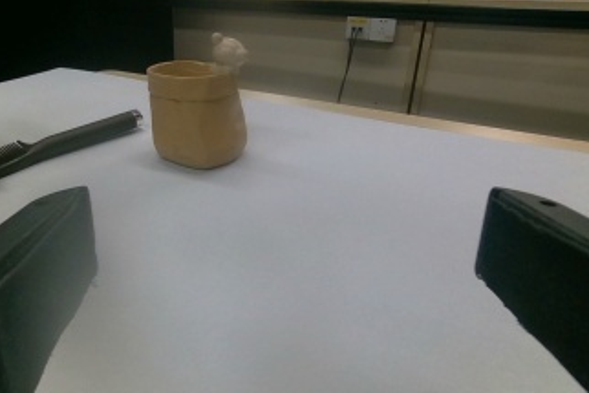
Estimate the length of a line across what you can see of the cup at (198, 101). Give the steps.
Physical size ≈ 7.5 cm
Edges: (150, 101), (240, 101)
Apparent size = 240 - 150 = 90 px
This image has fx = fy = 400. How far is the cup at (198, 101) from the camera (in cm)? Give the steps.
Depth = focal length * physical size / apparent size = 400 * 7.5 / 90 = 33.3 cm
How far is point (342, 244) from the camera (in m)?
0.248
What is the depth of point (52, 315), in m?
0.070
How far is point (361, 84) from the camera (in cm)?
151.8
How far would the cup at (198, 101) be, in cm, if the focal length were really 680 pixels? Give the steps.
Depth = focal length * physical size / apparent size = 680 * 7.5 / 90 = 56.7 cm
